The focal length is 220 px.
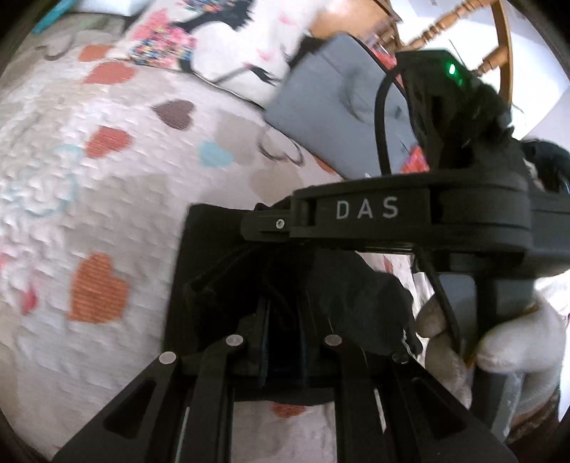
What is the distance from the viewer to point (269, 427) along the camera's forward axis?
0.136 meters

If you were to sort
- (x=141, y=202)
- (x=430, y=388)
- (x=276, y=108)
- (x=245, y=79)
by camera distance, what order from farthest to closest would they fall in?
1. (x=276, y=108)
2. (x=245, y=79)
3. (x=141, y=202)
4. (x=430, y=388)

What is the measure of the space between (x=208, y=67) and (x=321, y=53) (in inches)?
8.64

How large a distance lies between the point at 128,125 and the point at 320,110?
354mm

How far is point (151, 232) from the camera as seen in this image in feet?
0.558

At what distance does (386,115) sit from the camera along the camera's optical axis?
0.415 metres

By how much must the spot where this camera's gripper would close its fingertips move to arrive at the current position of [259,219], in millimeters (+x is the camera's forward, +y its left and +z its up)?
(-17, 12, 46)

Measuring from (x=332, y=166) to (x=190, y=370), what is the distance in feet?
1.545

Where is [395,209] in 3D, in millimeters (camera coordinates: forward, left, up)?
(44, -25, 7)

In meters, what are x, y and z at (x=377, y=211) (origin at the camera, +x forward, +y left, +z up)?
(0.047, -0.022, 0.007)

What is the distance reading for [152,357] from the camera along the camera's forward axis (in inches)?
4.70

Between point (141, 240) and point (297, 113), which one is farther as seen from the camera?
point (297, 113)

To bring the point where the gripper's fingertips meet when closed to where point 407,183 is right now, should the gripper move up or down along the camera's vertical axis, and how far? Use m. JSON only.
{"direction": "up", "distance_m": 0.047}

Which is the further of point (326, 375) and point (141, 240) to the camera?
point (141, 240)

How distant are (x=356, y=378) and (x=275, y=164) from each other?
0.324 m

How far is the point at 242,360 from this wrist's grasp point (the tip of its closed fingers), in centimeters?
6.4

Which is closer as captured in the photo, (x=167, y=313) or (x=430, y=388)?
(x=430, y=388)

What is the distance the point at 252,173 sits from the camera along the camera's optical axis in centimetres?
29.2

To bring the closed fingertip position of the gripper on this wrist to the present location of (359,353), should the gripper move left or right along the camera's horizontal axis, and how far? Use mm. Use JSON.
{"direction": "right", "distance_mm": 27}

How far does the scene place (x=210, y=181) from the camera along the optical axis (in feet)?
0.793

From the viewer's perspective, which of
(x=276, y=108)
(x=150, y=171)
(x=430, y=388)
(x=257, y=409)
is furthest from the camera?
(x=276, y=108)

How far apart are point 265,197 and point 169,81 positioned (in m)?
0.279

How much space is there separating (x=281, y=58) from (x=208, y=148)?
0.250 metres

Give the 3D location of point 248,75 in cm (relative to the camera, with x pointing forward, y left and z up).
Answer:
(31.4, 6.4, 30.0)

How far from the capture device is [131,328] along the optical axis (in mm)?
121

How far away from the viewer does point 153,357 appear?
0.392 feet

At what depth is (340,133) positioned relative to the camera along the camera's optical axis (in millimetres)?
424
